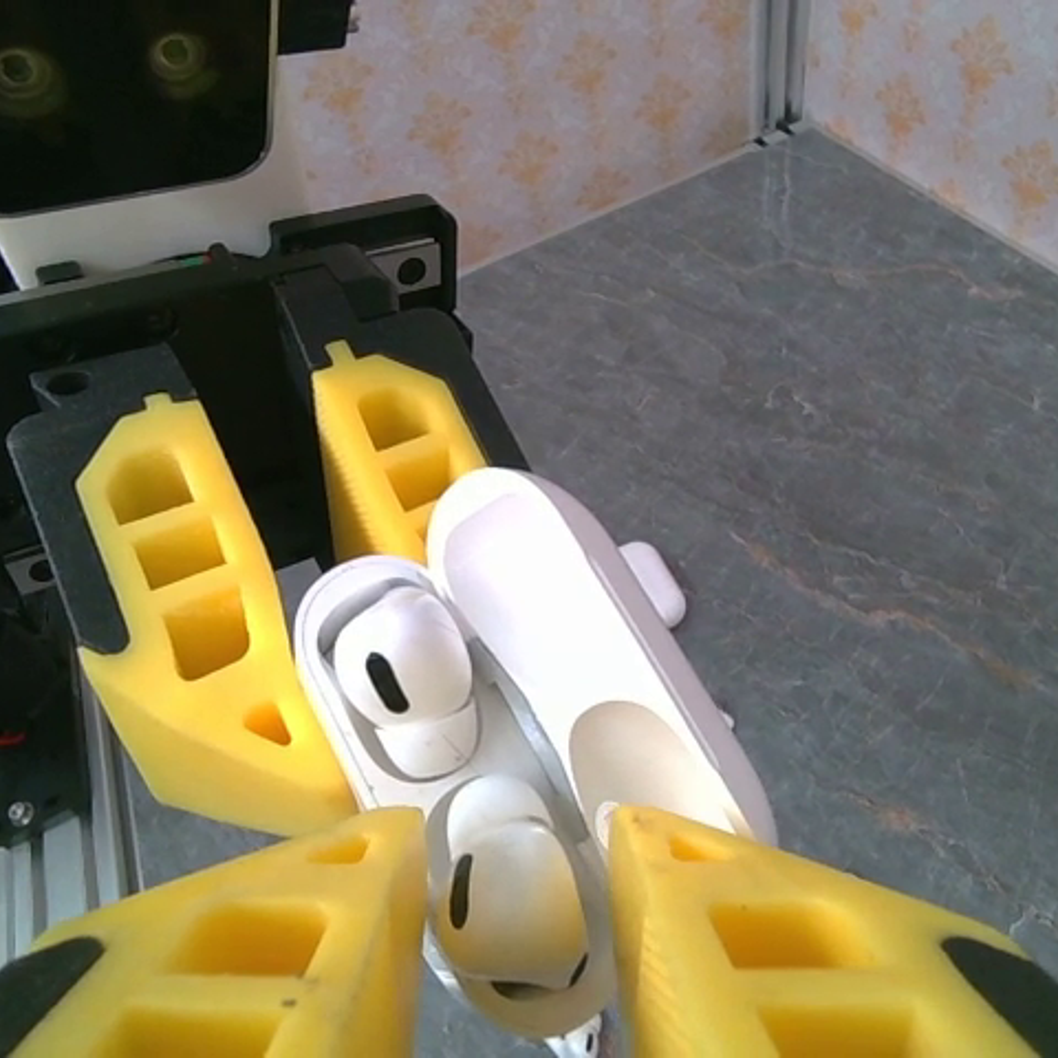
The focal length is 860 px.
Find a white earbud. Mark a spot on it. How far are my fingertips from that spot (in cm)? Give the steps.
Where the fingertips would meet: pixel (519, 845), depth ≈ 9.3 cm
White earbud: pixel (402, 662), depth ≈ 9.7 cm
Forward = object depth - fingertip depth = 9.7 - 9.3 = 0.4 cm
Right of the fingertips ≈ -1.3 cm
Down from the fingertips ≈ -1.9 cm
Distance = √(forward² + right² + down²) = √(0.4² + (-1.3)² + (-1.9)²) = 2.3 cm
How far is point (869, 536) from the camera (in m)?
0.504
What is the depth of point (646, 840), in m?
0.080
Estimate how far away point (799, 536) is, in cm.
51.3
